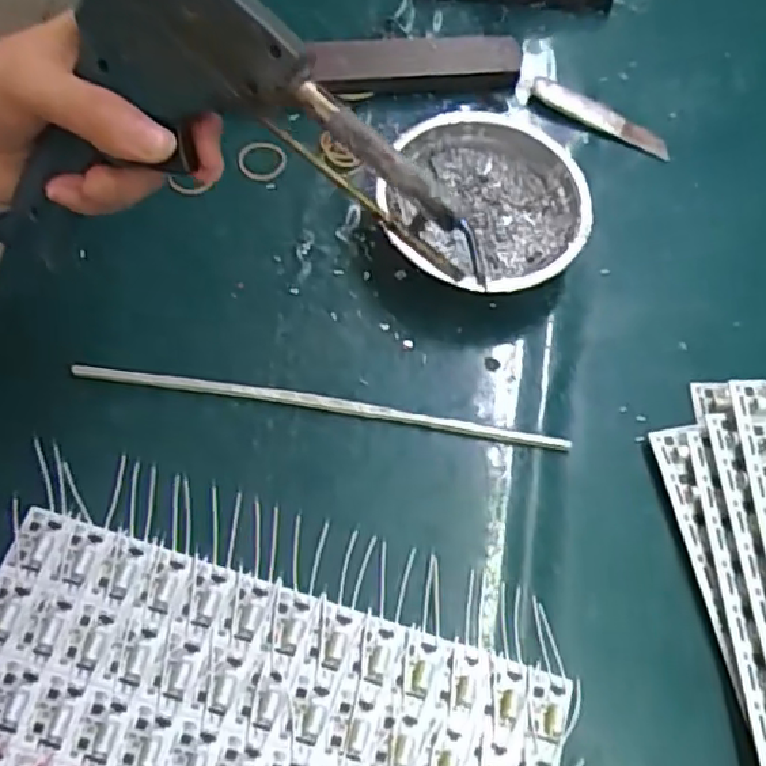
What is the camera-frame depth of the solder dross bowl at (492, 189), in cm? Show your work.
Opposite edges: (375, 200), (592, 200)
Real size across the line of sight ~ 13.7 cm
Apparent size = 592 - 375 = 217 px
Focal length ~ 820 px
Distance = focal length * real size / apparent size = 820 * 13.7 / 217 = 51.8 cm
